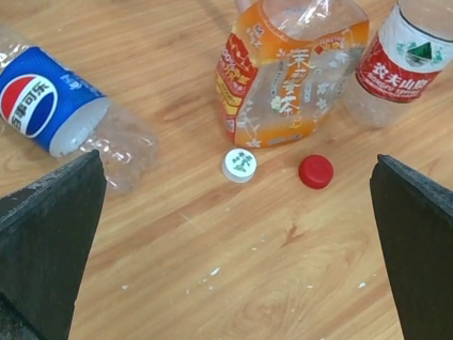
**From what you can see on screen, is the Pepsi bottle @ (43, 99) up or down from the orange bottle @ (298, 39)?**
Down.

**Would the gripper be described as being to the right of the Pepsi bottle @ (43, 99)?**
Yes.

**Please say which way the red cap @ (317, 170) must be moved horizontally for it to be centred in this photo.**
Left.

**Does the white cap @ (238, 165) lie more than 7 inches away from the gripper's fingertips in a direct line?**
Yes.

